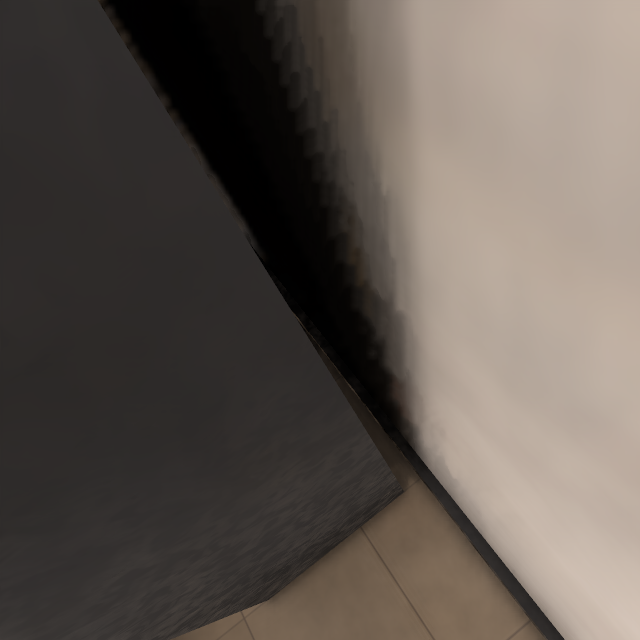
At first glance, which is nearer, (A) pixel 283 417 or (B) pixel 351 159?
(B) pixel 351 159

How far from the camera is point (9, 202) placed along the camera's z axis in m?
0.12

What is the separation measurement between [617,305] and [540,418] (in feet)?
0.48

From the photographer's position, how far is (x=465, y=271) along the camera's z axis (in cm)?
23.5

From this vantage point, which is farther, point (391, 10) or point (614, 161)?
point (391, 10)

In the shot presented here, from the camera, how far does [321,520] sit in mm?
763

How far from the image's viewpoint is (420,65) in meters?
0.16

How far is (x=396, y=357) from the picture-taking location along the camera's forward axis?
1.844 ft

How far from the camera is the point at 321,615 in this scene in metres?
1.14

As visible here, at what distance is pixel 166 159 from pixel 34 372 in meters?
0.10

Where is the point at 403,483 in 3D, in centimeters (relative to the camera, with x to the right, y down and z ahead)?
(24.1, 47.3, 123.4)

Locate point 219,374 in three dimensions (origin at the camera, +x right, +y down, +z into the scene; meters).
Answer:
(-0.056, 0.030, 0.237)

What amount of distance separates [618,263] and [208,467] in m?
0.28

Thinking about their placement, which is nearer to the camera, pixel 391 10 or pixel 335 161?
pixel 391 10

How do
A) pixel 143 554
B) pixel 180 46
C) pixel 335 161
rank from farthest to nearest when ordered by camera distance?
pixel 180 46 → pixel 143 554 → pixel 335 161

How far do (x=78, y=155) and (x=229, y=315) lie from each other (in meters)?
0.10

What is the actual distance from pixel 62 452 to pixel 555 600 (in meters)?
0.82

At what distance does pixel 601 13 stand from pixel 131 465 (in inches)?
11.04

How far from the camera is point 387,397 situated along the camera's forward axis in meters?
0.94

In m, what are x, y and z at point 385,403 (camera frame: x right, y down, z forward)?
(0.163, 0.207, 1.060)

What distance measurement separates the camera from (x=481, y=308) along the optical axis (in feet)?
0.81

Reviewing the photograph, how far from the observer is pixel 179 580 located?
497 millimetres

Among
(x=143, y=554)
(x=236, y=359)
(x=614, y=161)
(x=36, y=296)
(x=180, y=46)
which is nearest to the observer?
(x=614, y=161)
